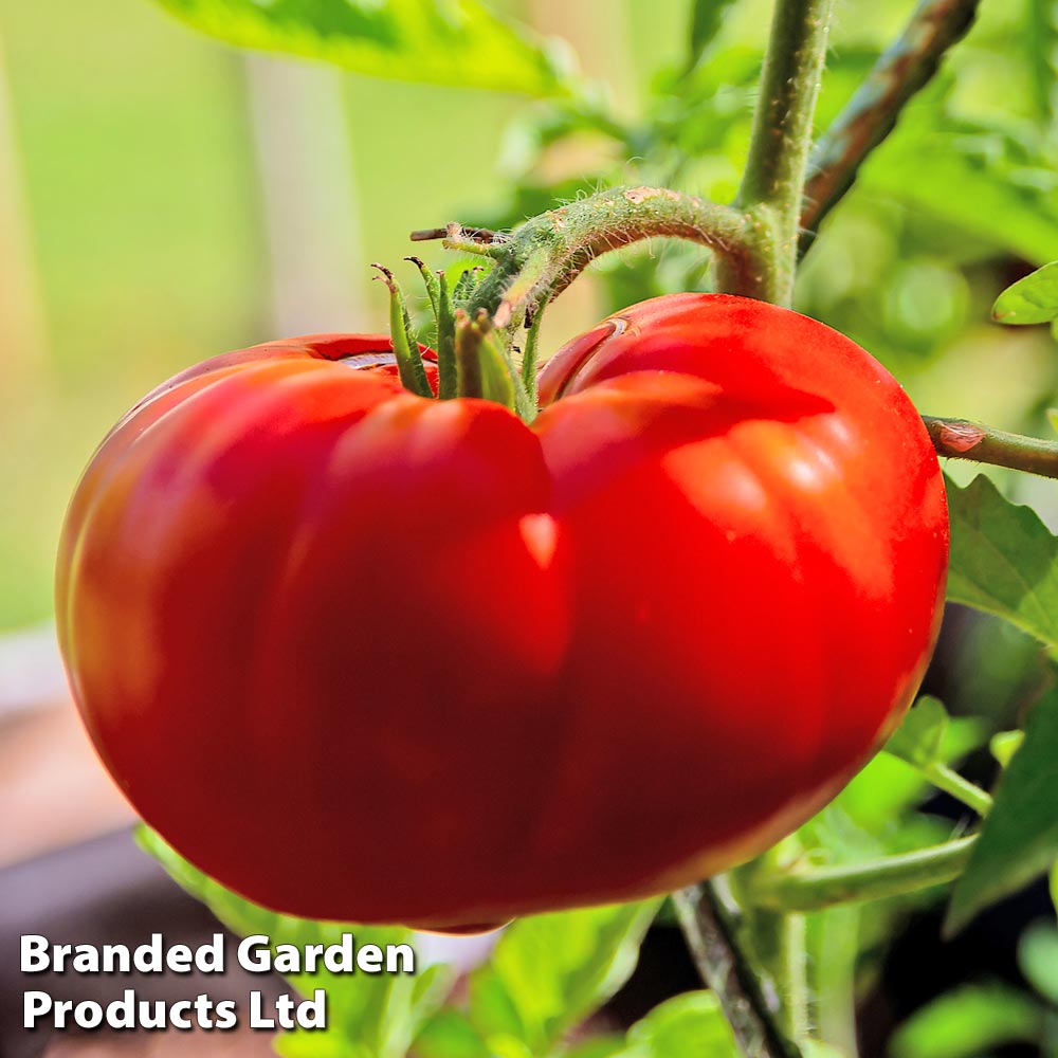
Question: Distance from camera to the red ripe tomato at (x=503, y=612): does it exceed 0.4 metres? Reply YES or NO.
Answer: NO

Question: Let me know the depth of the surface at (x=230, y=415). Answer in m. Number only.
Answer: 0.237

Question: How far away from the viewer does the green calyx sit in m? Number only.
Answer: 0.228

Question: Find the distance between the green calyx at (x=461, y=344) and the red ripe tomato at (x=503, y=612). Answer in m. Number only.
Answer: 0.033

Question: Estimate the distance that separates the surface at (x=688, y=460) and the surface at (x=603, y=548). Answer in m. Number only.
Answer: 0.015

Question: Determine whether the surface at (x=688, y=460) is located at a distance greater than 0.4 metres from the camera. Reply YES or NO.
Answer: NO

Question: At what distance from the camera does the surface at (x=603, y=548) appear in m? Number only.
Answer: 0.225

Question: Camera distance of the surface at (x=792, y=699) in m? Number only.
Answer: 0.229

